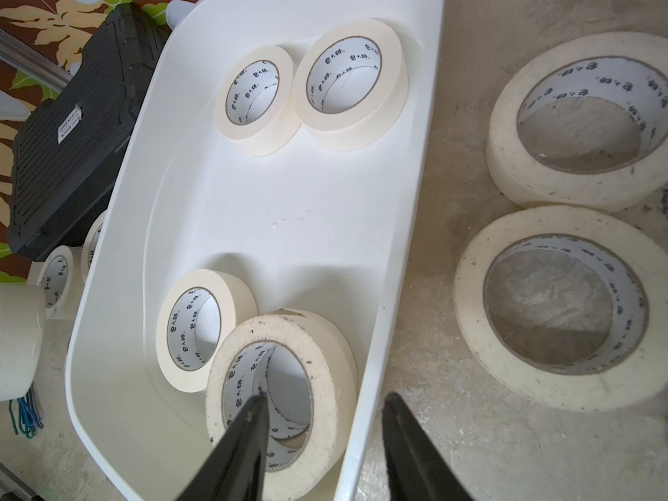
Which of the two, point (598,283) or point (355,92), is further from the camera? point (355,92)
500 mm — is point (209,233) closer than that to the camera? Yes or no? yes
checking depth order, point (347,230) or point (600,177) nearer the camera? point (600,177)
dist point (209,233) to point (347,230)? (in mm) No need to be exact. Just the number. 191
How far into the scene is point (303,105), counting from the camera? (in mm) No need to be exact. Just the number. 292
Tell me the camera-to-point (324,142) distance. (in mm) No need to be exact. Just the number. 298
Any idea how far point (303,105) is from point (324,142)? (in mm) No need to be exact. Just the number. 40
